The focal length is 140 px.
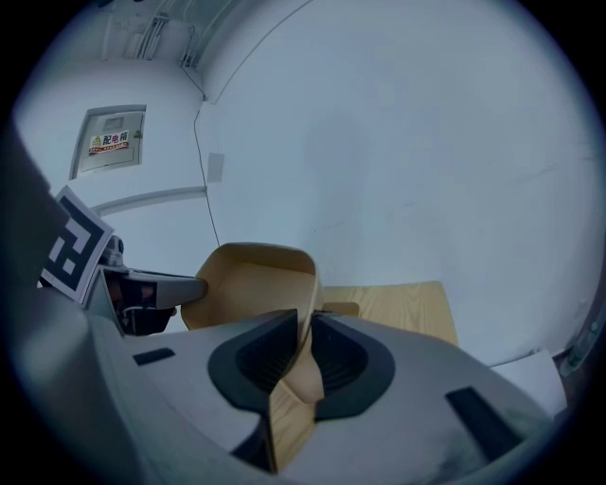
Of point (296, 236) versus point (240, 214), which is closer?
point (296, 236)

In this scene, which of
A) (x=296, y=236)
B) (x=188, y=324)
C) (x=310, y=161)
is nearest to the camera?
(x=188, y=324)

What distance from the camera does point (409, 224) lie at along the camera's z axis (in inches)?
13.78

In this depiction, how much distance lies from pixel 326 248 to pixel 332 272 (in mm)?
98

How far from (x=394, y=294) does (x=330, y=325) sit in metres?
0.40

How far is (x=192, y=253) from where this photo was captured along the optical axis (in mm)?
704

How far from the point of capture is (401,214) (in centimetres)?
35.8

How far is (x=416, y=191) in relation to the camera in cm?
31.8

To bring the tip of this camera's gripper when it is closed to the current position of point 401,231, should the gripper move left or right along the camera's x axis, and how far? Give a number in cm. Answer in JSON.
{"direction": "right", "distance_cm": 28.8}

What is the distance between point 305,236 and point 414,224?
384 mm

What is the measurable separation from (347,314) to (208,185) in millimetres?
1043

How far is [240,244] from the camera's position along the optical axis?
0.568 feet

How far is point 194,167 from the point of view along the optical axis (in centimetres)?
70.3

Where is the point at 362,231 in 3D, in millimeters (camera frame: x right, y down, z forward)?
(186, -30, 438)

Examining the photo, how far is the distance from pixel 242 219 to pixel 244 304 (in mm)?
738

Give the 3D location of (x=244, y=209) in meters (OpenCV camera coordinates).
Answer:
(-0.339, -0.178, 0.770)

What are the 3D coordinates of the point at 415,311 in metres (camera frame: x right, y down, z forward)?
(0.274, 0.174, 0.279)

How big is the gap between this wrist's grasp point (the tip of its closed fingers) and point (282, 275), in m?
0.06

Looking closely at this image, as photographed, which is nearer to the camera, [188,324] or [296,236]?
[188,324]

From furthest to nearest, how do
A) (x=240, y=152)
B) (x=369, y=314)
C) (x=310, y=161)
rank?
(x=240, y=152)
(x=310, y=161)
(x=369, y=314)

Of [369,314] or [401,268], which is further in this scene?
[401,268]

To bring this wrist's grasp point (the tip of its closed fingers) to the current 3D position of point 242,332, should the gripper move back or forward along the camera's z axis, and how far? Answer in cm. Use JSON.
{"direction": "back", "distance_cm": 3.7}

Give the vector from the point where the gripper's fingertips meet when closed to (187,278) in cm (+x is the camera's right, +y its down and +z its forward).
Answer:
(-13.3, -0.7, 3.3)

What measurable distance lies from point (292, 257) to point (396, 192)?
0.37 meters

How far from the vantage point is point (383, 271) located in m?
0.43

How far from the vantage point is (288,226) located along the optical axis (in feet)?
2.02

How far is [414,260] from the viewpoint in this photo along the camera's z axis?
362 mm
